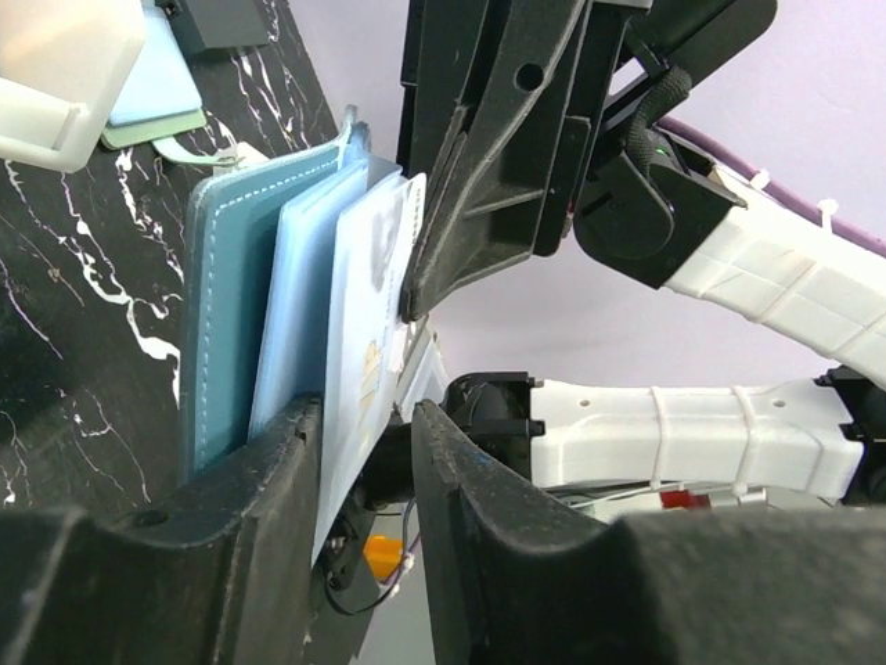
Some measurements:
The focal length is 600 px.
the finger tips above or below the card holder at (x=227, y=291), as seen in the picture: below
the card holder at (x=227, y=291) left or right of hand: left
